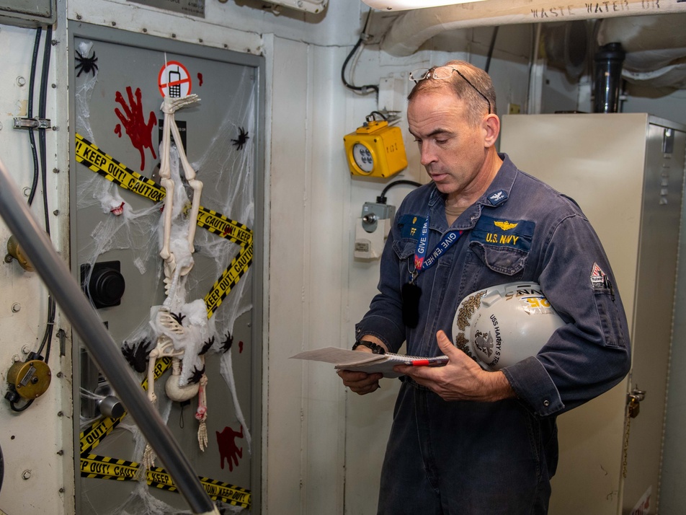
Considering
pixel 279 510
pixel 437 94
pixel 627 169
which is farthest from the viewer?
pixel 279 510

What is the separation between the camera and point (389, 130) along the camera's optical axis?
2.62 meters

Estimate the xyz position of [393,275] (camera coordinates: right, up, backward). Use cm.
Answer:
(17, -6, -221)

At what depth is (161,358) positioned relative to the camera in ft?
7.64

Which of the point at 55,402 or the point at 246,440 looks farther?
the point at 246,440

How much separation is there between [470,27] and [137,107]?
1.35 m

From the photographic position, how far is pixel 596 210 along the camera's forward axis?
2.45 m

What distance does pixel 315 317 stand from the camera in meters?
2.93

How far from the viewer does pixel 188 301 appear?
2.41m

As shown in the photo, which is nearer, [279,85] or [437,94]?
[437,94]

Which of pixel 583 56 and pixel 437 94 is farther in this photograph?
pixel 583 56

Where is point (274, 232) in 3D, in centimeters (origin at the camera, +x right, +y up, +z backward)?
(-28, 10, -270)

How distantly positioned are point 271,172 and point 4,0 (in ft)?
3.75

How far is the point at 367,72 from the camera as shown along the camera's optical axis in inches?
109

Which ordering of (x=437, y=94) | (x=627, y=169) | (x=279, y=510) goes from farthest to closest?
(x=279, y=510)
(x=627, y=169)
(x=437, y=94)

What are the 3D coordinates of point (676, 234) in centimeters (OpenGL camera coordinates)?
(145, 10, -286)

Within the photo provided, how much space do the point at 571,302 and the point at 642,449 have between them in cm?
151

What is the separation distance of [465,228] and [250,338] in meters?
1.16

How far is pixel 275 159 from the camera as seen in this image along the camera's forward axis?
8.72 ft

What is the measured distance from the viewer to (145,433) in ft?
3.04

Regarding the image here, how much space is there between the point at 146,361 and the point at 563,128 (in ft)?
5.81

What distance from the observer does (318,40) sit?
109 inches

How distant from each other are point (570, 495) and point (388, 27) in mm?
2021
